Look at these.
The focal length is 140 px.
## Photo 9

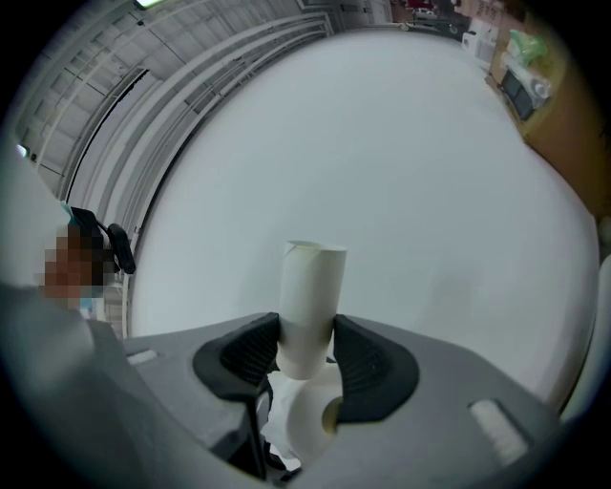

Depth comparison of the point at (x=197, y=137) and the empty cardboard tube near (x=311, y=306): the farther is the point at (x=197, y=137).
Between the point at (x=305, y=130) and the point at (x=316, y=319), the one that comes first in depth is the point at (x=316, y=319).
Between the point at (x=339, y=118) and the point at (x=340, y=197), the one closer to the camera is the point at (x=340, y=197).
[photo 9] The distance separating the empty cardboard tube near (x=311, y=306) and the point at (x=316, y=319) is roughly 1.2 cm.
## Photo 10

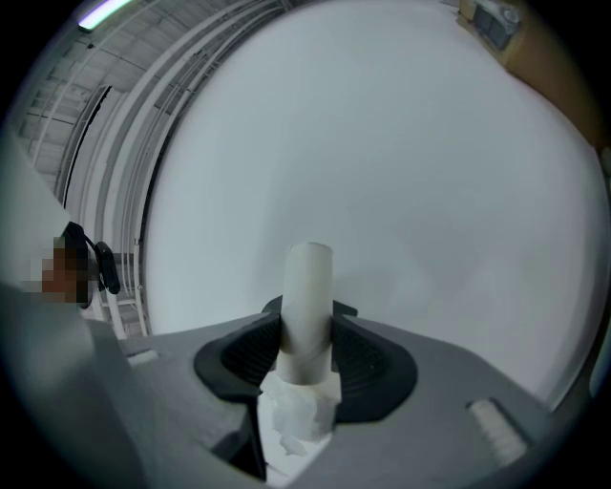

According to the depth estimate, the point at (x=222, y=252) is 33.8 cm from the camera.
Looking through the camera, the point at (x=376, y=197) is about 20.3 cm away.
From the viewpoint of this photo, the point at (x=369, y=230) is 20.5 cm away.
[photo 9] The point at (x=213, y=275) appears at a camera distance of 36.2 cm.
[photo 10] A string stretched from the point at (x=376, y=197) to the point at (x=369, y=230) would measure 5.3 cm.
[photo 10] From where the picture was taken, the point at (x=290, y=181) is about 26.4 cm away.
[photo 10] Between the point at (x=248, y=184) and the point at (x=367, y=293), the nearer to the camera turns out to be the point at (x=367, y=293).
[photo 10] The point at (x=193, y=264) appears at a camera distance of 40.4 cm.
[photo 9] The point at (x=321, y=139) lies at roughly 34.2 cm from the camera.
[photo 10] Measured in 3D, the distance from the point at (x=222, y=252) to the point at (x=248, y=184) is 18.1 cm.
